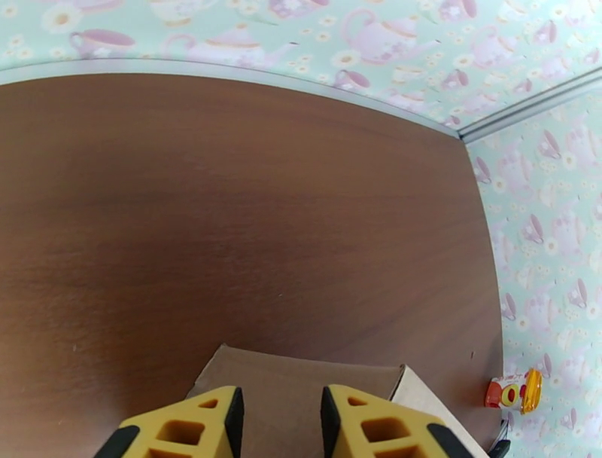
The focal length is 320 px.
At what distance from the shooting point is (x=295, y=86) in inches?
13.81

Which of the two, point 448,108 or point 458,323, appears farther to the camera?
point 448,108

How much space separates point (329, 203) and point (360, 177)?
2.56 inches

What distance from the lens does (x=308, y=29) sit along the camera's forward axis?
276 millimetres

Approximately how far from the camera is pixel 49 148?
181 millimetres

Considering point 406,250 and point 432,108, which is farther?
point 432,108

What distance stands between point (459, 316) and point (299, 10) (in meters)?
0.464

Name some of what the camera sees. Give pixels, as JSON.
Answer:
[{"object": "box", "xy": [293, 392]}]

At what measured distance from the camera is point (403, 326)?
13.62 inches

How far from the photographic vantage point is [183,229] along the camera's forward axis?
0.764ft

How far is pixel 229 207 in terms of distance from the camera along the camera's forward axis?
258 millimetres

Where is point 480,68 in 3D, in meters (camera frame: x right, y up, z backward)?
(0.307, 0.264, -0.365)

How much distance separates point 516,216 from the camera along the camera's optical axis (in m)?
0.561

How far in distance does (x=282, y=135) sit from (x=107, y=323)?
23.0 centimetres

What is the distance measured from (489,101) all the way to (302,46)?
431 mm

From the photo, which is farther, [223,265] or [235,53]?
[235,53]

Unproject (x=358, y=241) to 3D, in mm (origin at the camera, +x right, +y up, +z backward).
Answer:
(77, -4, -330)

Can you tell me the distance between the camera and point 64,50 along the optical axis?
199mm
